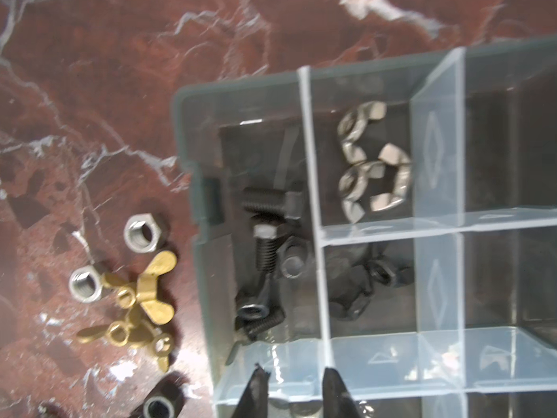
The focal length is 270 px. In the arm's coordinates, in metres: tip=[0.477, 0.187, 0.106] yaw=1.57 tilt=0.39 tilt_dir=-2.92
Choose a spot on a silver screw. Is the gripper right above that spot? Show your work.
Silver screw: at (305, 411)
Spot straight below the gripper: (302, 292)
Gap right in the picture ≈ 0.003 m
Gap up in the picture ≈ -0.068 m
Picture right, in the arm's axes = (cos(yaw), sin(yaw)) = (cos(1.57), sin(1.57)) = (0.001, 1.000)
Picture up, in the arm's axes = (-sin(yaw), cos(yaw)) = (-1.000, 0.001)
Move = gap right · picture right + gap up · picture up = 0.003 · (0.001, 1.000) + (-0.068) · (-1.000, 0.001) = (0.068, 0.003) m
Target = tip + move = (0.477, 0.187) + (0.068, 0.003) = (0.545, 0.190) m
Distance to move = √(0.068² + 0.003²) = 0.068 m
Lined up (within 0.02 m)? 0.068 ≥ 0.02, so no
